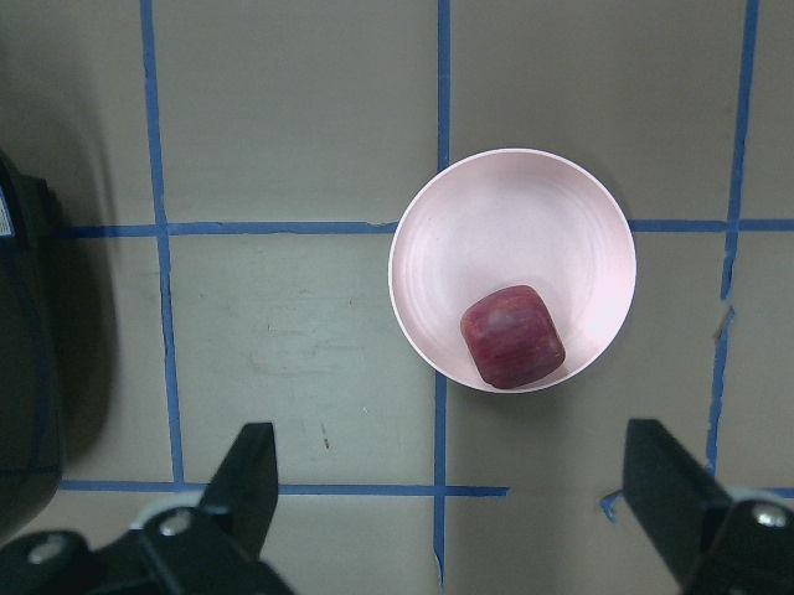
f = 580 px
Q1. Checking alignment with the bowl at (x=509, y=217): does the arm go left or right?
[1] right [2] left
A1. 1

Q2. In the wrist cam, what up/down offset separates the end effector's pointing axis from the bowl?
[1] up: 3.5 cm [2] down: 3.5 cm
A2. 1

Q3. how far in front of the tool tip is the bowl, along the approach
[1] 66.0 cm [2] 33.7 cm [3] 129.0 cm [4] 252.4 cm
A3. 2

